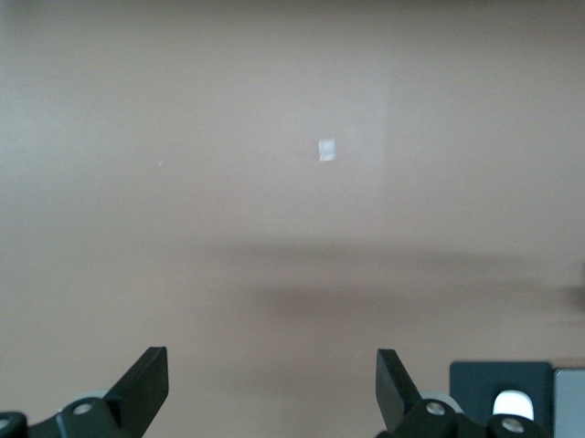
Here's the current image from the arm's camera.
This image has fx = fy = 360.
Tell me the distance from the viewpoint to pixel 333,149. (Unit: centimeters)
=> 56.3 cm.
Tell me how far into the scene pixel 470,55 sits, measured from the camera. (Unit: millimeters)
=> 524 mm.
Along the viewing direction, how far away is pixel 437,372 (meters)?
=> 0.590 m.
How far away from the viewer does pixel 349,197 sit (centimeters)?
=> 57.0 cm.
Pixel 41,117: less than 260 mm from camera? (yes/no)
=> No.
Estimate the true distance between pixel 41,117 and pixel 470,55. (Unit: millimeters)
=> 707 mm.
